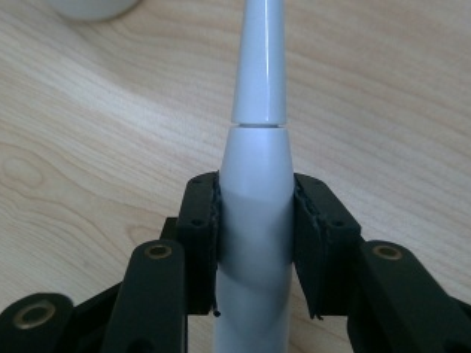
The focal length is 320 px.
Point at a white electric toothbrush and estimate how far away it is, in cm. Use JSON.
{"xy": [255, 172], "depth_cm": 9.1}
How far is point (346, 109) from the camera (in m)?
0.160
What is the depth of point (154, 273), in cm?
6.4
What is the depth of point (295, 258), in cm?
9.6
